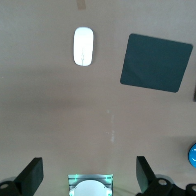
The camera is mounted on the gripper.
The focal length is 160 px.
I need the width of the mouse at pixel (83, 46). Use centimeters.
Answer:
A gripper closing on the mouse at pixel (83, 46) needs an opening of about 5.8 cm.
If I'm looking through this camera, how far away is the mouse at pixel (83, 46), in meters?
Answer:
The mouse at pixel (83, 46) appears at a camera distance of 0.481 m.
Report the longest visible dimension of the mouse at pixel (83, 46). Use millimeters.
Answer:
The longest visible dimension of the mouse at pixel (83, 46) is 114 mm.
